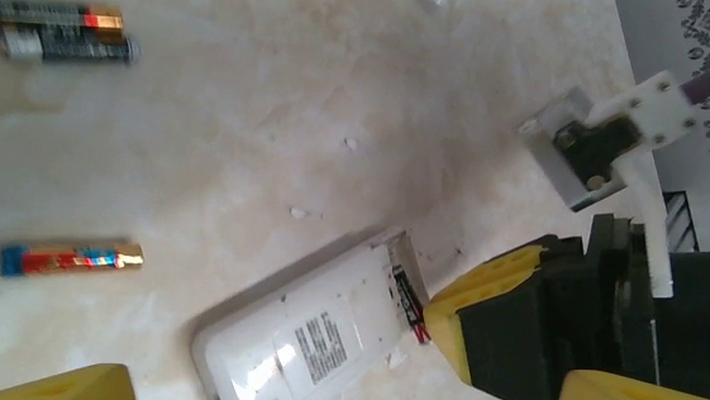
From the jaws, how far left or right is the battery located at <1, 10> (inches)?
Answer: Maybe 4.3 inches to the left.
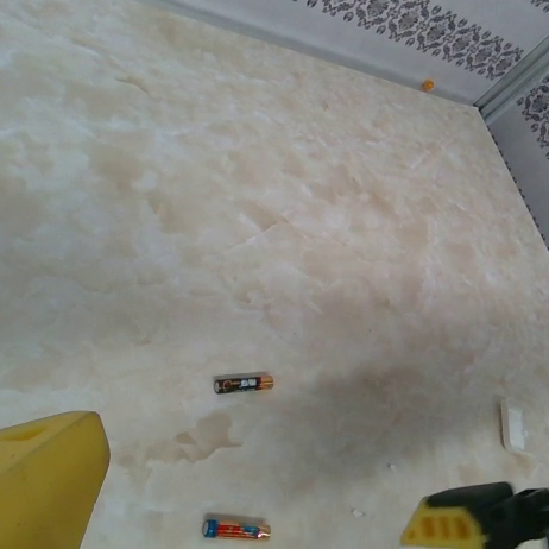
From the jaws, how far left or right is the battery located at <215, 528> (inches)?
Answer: Maybe 3.0 inches to the left.
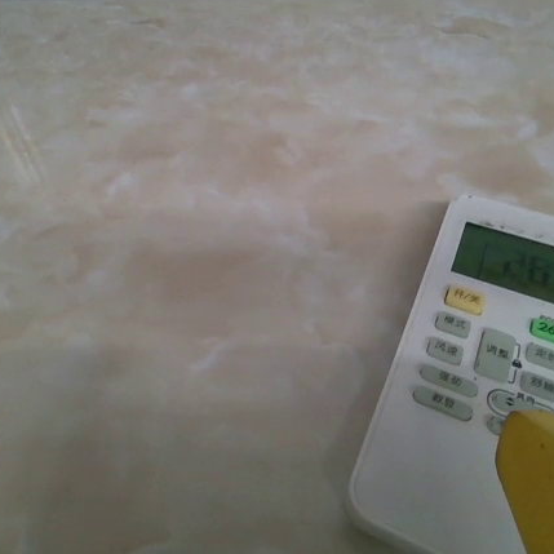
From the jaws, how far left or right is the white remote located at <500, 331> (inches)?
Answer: Maybe 3.2 inches to the right.
